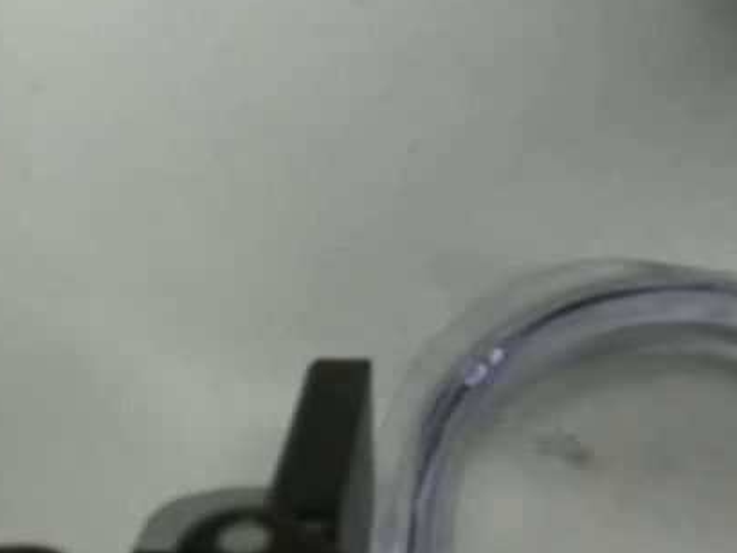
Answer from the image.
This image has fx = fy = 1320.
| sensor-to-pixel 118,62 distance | 187 mm. |
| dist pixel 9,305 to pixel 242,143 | 43 mm. |
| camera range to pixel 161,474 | 195 mm. |
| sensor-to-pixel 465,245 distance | 178 mm. |
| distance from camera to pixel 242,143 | 184 mm. |
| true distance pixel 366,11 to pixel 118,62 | 36 mm. |
